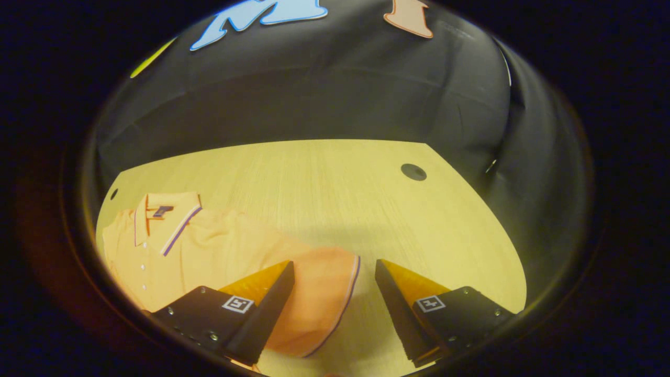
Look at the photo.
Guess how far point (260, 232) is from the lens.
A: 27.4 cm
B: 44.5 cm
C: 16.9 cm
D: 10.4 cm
C

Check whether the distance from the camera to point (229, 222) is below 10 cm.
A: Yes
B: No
B

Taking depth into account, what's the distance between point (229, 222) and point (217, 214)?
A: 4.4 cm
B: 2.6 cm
B

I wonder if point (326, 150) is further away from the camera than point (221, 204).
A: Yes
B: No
A

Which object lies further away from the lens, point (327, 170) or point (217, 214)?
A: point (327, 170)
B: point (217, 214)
A

